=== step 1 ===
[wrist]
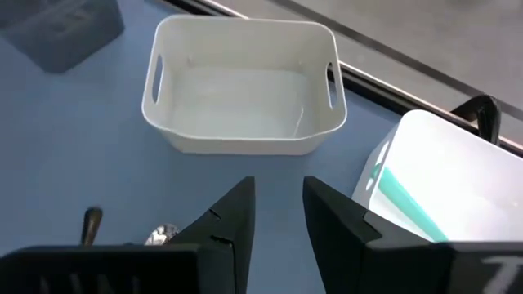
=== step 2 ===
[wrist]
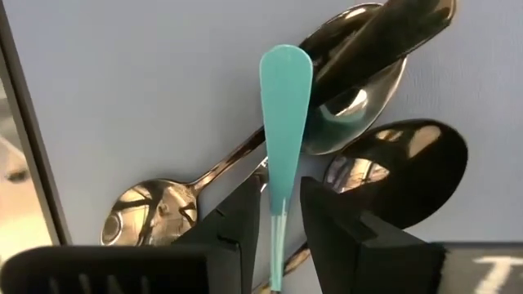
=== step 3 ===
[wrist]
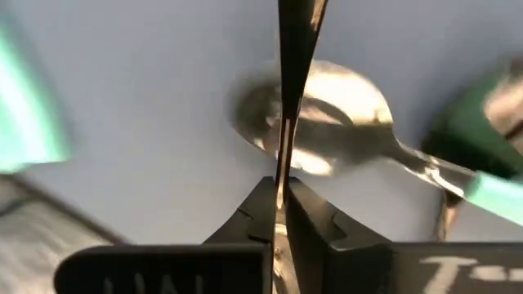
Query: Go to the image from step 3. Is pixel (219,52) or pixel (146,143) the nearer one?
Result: It's pixel (219,52).
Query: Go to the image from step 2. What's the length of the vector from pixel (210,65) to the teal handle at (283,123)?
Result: Just about 37 millimetres.
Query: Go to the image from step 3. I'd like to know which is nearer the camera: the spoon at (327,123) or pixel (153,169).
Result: The spoon at (327,123), it seems.
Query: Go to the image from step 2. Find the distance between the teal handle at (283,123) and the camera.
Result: Looks like 85 millimetres.
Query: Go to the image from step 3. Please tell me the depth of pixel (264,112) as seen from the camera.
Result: It's 104 millimetres away.
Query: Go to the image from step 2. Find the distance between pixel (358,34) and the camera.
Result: Looks like 78 millimetres.
